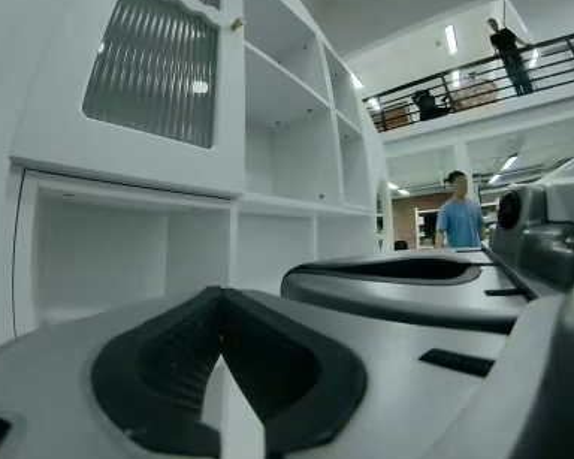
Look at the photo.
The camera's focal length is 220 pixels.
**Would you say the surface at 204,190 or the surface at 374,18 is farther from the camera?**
The surface at 374,18

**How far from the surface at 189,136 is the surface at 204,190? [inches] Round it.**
3 inches

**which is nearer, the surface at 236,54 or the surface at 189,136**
The surface at 189,136

